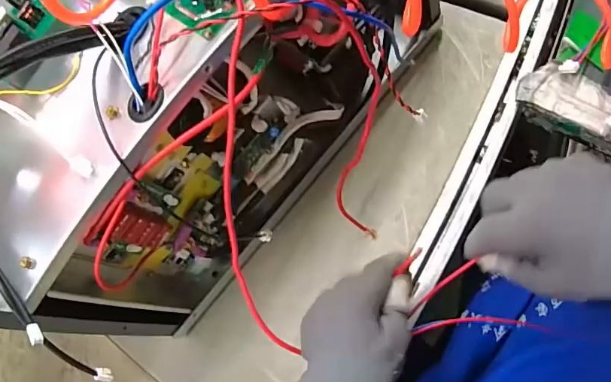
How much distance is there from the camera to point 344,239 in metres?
0.505

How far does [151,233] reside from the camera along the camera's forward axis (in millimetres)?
385

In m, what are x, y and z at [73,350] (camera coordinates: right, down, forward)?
(-0.332, 0.227, 0.574)

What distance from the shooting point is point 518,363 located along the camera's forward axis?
0.466 m

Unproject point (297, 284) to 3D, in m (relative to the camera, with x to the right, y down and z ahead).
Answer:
(-0.009, 0.104, 0.510)

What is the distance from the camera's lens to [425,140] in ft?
1.674

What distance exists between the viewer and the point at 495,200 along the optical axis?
276 millimetres

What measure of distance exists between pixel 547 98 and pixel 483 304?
26.4 cm

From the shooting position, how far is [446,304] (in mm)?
607

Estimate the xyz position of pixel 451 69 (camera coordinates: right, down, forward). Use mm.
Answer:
(174, -146, 522)

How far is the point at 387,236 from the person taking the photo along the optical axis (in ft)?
1.612

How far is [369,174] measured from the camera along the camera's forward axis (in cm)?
51.9

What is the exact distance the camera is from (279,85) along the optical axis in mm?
541
